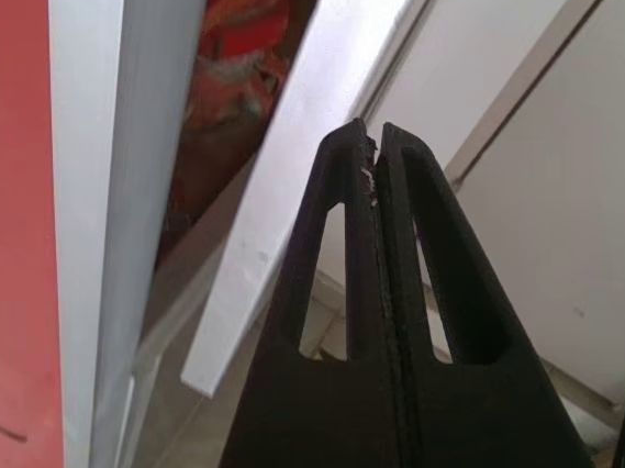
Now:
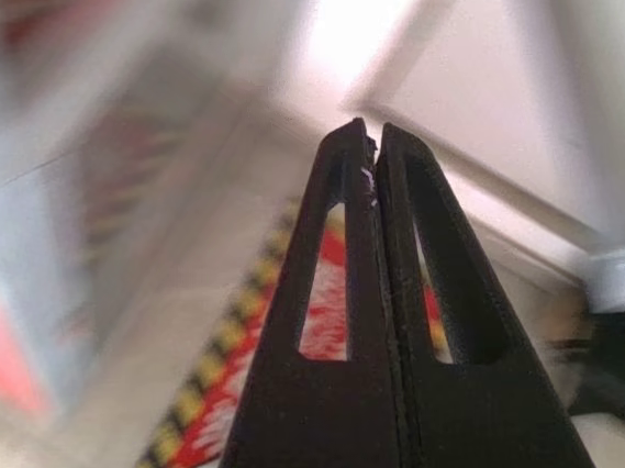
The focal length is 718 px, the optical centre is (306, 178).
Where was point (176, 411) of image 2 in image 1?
out of view
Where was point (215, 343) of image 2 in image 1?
out of view
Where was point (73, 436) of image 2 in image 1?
out of view
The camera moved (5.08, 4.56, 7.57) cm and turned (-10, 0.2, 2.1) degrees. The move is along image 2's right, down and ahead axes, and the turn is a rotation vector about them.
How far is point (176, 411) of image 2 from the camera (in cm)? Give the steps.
Same point in image 1: out of view, so can't triangulate
Depth by eye ≈ 121.2 cm
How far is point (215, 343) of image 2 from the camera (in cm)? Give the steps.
Same point in image 1: out of view, so can't triangulate
Depth by eye ≈ 129.0 cm
